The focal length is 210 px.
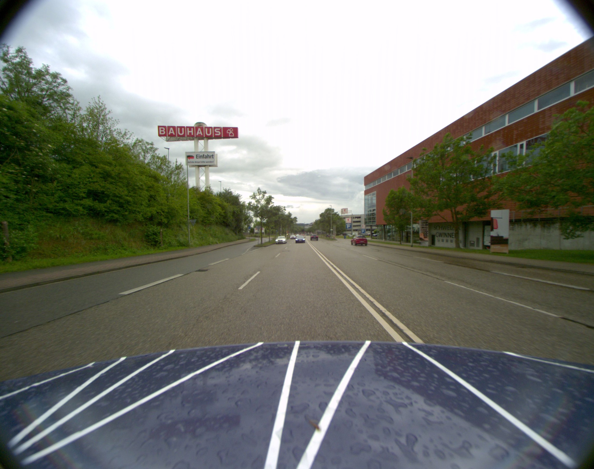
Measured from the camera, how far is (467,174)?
662 inches

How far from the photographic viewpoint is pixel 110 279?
27.1ft

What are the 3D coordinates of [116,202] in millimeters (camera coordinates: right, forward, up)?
(-13638, 15630, 2574)

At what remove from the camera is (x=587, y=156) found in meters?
9.50

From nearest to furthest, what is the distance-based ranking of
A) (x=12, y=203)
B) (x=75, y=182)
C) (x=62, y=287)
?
1. (x=62, y=287)
2. (x=12, y=203)
3. (x=75, y=182)

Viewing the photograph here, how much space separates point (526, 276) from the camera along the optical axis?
8.12m

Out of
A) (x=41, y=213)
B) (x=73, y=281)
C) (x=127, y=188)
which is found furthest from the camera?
(x=127, y=188)

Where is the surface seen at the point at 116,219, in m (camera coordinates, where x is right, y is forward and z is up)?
(-13.58, 15.61, 1.29)

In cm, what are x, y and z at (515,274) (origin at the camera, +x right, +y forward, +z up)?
(899, 861, -154)

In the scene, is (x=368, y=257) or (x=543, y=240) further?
(x=543, y=240)

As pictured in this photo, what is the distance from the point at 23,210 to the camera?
10.4 m

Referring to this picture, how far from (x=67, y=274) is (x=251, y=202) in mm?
21980

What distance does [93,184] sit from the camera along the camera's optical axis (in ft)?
47.0

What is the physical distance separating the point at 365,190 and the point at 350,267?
5348 cm

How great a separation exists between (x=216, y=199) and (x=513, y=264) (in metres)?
36.0

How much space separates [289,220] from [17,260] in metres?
58.4

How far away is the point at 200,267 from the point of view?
38.4ft

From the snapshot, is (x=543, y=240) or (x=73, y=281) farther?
(x=543, y=240)

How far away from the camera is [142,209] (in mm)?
17541

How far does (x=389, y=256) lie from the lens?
606 inches

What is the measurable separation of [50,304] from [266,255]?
40.4 ft

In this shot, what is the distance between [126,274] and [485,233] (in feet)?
119

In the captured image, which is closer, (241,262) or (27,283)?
(27,283)
